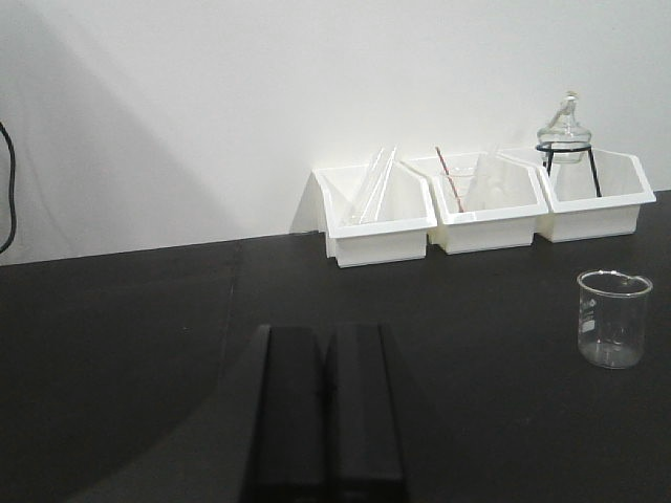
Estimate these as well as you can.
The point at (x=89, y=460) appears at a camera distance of 402 millimetres.
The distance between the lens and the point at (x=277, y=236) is 929 millimetres.
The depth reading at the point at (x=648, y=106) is 955 millimetres.
